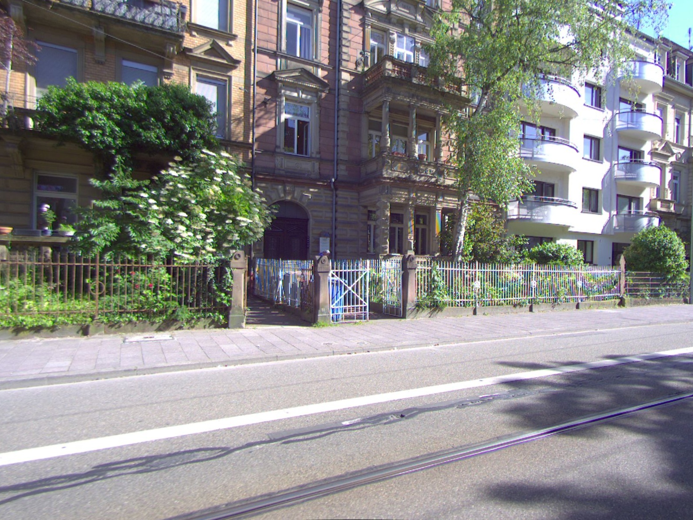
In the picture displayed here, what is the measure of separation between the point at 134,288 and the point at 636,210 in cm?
2669

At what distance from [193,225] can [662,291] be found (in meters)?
18.8

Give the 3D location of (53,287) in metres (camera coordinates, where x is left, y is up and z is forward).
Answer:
(6.16, -0.56, 9.16)

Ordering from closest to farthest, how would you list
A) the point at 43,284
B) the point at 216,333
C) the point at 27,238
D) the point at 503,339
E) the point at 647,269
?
the point at 216,333 < the point at 503,339 < the point at 43,284 < the point at 27,238 < the point at 647,269

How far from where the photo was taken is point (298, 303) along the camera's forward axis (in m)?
10.7

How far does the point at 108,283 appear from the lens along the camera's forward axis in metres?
9.93

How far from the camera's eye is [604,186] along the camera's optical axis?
2478 centimetres

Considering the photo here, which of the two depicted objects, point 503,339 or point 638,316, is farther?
point 638,316

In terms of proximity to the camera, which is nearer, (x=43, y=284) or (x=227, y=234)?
(x=43, y=284)

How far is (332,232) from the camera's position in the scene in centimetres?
1667

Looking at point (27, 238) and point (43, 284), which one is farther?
point (27, 238)

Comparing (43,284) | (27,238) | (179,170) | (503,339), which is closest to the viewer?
(503,339)

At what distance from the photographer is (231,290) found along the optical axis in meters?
8.95

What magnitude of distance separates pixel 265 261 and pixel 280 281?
1634 millimetres

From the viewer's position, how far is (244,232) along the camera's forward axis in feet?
36.7

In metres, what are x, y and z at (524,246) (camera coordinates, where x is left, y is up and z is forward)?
(-8.70, 0.64, 20.62)

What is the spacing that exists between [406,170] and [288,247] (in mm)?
5313

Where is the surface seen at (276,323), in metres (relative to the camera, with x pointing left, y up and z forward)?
(1.50, -1.32, 9.24)

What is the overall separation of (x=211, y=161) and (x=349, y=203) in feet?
22.8

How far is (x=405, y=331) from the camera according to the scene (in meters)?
8.78

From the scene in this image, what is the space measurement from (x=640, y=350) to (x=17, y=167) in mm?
15664

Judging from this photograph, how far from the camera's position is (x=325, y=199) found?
16.6 metres

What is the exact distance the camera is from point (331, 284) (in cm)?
1026
